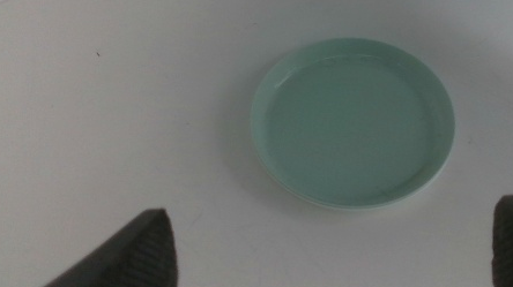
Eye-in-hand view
distance gripper fingertips→the green bowl at [351, 113]?
37.2 centimeters

